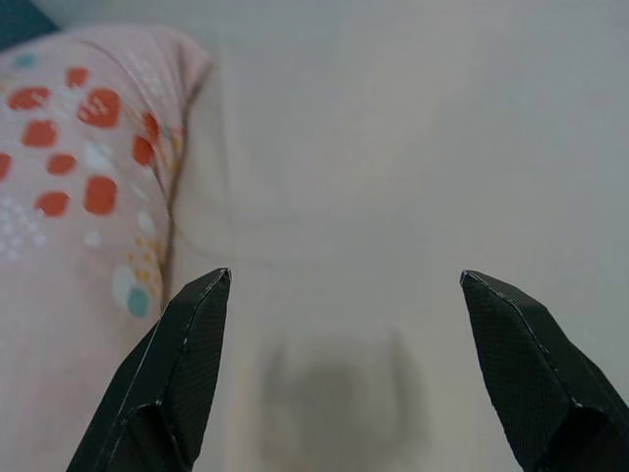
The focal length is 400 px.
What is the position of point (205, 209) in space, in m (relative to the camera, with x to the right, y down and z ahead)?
(-0.108, -0.020, 0.399)

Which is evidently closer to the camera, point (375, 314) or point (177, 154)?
point (375, 314)

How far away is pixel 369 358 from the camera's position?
0.849 ft

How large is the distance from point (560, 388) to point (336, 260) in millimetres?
238

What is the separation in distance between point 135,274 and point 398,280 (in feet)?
0.672

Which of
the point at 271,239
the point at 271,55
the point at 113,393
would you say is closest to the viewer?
the point at 113,393

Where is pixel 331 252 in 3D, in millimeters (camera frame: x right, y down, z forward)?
(14, 17, 311)

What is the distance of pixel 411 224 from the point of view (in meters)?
0.294

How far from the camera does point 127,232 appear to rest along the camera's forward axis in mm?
321

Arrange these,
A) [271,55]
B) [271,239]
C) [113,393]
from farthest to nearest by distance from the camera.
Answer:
[271,55] > [271,239] > [113,393]

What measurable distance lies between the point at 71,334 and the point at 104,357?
26 mm

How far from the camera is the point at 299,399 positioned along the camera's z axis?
0.863 ft

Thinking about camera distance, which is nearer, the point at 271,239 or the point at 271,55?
the point at 271,239

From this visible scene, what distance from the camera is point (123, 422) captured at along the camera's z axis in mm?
62

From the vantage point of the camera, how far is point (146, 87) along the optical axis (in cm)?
41.5

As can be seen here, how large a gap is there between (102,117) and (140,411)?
0.359m

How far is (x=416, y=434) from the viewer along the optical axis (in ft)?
0.743

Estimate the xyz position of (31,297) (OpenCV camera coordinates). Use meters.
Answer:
(-0.174, 0.041, 0.245)

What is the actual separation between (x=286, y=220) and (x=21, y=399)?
0.700 ft

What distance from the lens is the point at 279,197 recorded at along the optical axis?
14.41 inches

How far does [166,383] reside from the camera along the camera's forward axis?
0.068 m

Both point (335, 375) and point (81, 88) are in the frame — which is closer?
point (335, 375)

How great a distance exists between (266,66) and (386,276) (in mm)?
332
